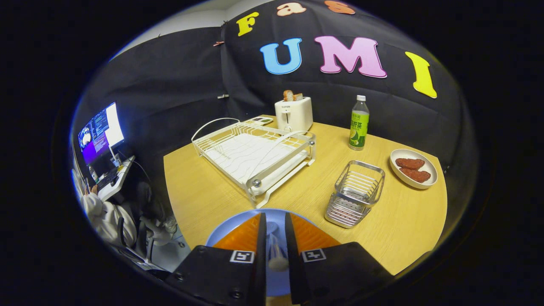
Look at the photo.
How far off is the spot at [196, 213] from whoever took this picture?
Approx. 25.3 cm
How far off is the wooden table seen at [204, 191] from whoever took this picture?
Approx. 32.6 cm
From this vantage point, how far off is the spot at [345, 247]?
Approx. 6.1 cm
If I'm looking through this camera, how far away is the spot at [331, 133]?
Approx. 54.4 cm
Looking at this photo, what's the depth of the spot at [374, 129]?
Approx. 53.9 cm
Looking at this photo, what's the depth of the spot at [182, 192]?
Approx. 32.2 cm
